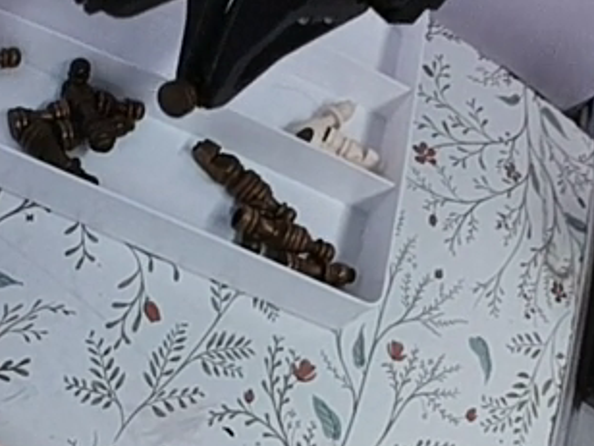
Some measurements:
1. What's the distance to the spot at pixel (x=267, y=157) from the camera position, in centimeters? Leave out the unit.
35.8
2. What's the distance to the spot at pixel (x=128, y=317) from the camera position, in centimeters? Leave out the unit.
29.5
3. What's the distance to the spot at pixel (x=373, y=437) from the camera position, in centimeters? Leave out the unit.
31.4
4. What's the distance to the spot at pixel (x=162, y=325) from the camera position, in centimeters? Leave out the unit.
30.0
